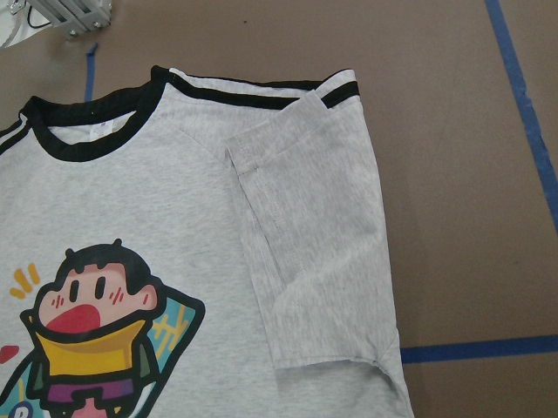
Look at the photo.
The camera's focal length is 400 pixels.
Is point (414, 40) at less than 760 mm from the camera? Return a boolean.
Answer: true
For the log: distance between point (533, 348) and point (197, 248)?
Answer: 251 mm
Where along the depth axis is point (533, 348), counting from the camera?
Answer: 251 mm
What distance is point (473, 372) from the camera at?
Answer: 257 mm
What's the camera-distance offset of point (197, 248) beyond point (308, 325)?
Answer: 71 mm
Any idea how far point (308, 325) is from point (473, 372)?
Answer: 109 mm
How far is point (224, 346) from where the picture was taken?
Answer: 307 mm
